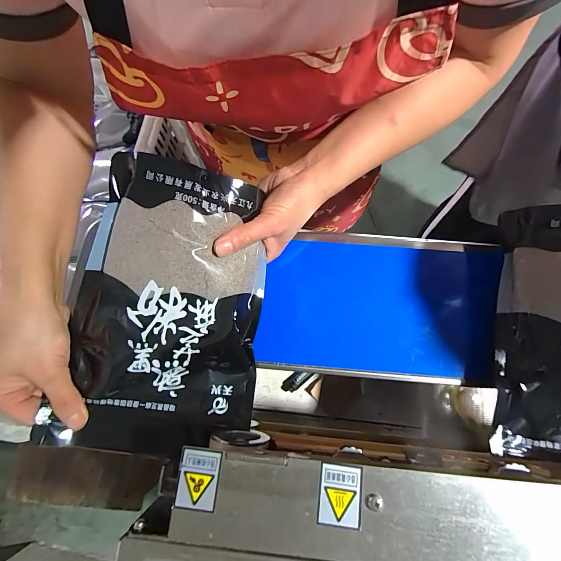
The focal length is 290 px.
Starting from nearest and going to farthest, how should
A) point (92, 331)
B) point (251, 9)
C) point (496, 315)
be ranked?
point (251, 9) → point (92, 331) → point (496, 315)

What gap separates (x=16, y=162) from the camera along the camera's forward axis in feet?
0.810

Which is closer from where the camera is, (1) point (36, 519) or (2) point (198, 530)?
(2) point (198, 530)

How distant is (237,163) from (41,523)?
1291 millimetres

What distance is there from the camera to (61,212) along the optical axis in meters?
0.265

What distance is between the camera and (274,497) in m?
0.187

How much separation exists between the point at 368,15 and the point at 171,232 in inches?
7.58

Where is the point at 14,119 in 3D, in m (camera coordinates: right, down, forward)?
(-0.224, -0.135, 0.247)

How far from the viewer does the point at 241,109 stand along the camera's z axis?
0.205 m

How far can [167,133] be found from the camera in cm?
55.5

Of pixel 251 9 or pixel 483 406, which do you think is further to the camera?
pixel 483 406

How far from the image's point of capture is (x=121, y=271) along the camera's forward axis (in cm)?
24.6

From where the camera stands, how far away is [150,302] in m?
0.246

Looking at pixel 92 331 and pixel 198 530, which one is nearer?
pixel 198 530

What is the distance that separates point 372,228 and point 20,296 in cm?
113.1

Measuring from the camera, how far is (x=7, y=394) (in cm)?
22.1

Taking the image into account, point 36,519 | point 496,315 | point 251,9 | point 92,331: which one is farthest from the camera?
point 36,519

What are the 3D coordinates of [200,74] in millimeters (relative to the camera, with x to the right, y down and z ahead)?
(-49, -126, 179)

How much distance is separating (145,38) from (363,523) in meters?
0.329

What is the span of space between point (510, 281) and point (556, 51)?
373 mm

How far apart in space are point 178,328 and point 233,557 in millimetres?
159

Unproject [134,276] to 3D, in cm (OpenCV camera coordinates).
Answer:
(-12.2, -0.4, 24.5)

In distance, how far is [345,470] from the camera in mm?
191
